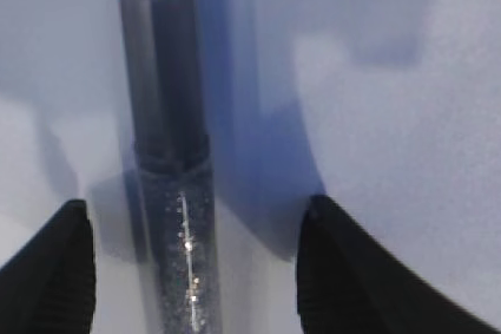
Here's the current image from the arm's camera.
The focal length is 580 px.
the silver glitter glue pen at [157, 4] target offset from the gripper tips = 5 mm left, 49 mm up, 13 mm back
